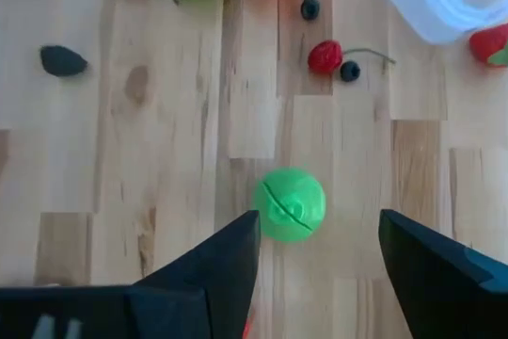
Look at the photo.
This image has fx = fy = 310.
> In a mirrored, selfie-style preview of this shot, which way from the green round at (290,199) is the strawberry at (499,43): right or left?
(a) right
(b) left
(b) left
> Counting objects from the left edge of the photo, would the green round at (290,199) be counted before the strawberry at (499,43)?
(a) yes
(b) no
(a) yes
